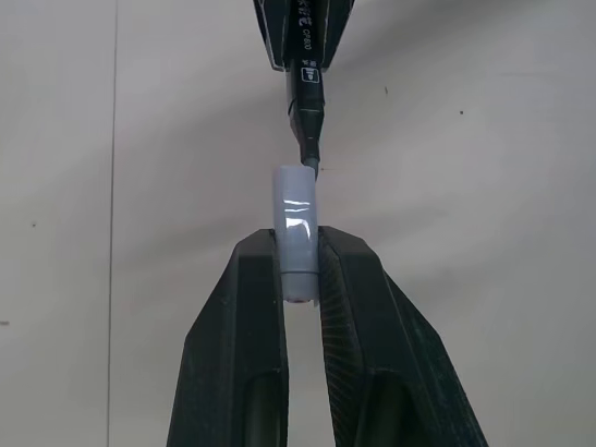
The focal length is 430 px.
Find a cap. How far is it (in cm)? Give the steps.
Position in the image: (295, 227)
Opposite edges: (293, 165), (299, 302)
Span in pixels = sqrt((299 - 293)^2 + (302 - 165)^2) = 137 px
Real span: about 3.1 cm
Depth = focal length * real span / span in pixels = 430 * 3.1 / 137 = 9.7 cm
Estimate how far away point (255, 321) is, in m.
0.067
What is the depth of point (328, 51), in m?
0.118
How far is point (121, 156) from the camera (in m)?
0.293
